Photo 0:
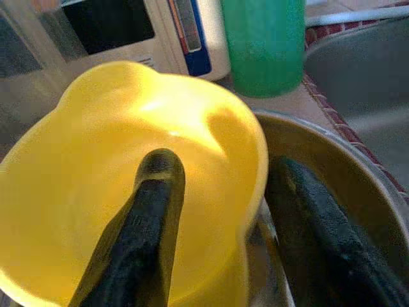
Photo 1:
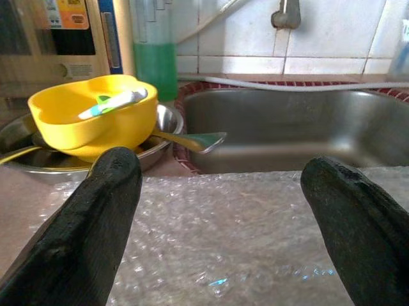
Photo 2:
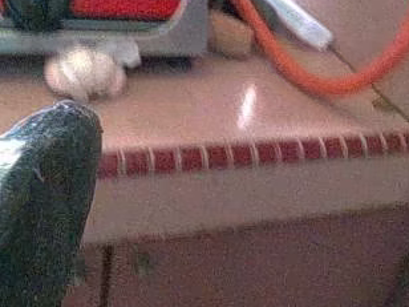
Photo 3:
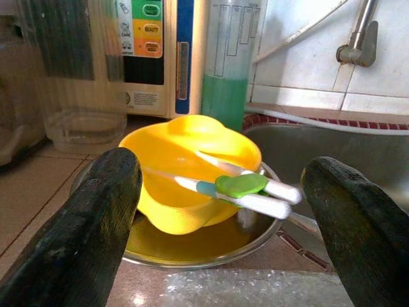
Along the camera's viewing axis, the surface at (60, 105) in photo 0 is 136 mm out.
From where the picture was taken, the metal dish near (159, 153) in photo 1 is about 223 mm away.
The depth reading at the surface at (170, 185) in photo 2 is 378 mm.
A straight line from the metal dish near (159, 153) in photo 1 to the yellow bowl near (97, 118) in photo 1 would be 59 mm long.
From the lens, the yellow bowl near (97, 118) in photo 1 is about 186 mm away.
